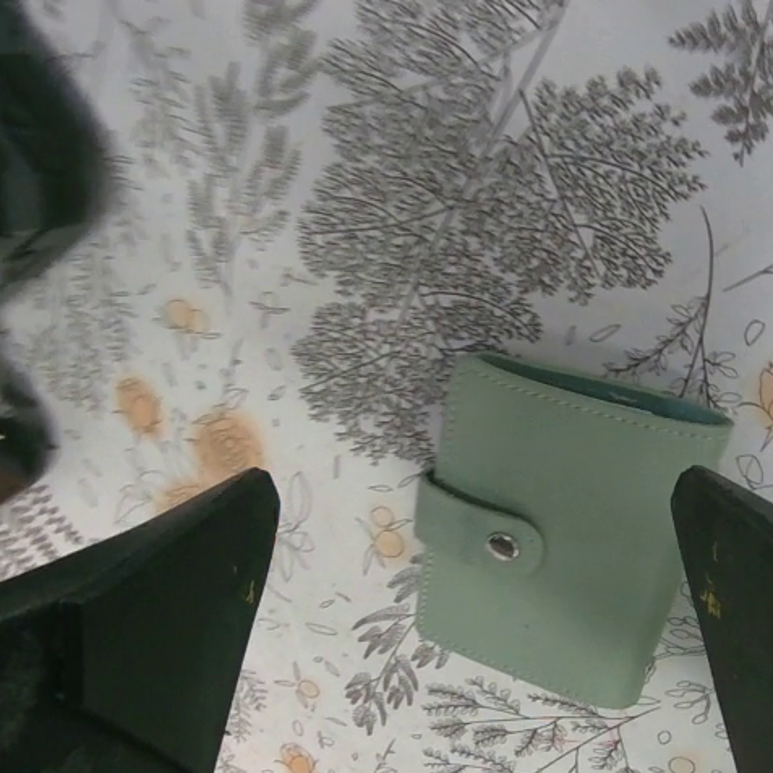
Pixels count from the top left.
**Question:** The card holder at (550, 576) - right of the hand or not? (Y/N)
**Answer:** Y

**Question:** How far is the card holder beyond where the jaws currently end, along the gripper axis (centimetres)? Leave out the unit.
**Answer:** 1.2

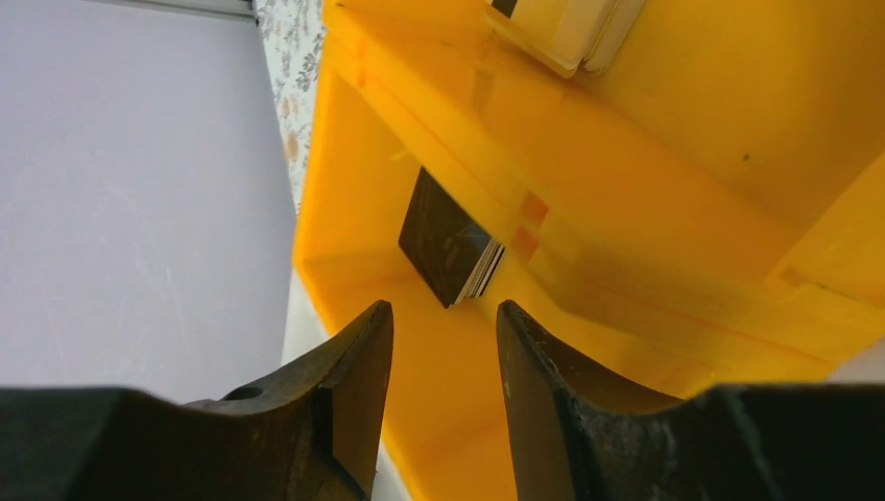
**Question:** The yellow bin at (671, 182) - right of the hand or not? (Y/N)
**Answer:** Y

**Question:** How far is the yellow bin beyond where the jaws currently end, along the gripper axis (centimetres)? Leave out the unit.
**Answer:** 1.2

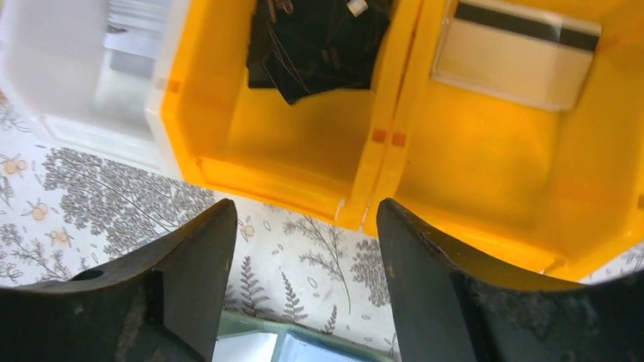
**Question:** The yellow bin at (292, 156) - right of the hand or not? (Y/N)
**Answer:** N

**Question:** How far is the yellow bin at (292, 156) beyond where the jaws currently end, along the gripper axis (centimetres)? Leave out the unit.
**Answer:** 9.1

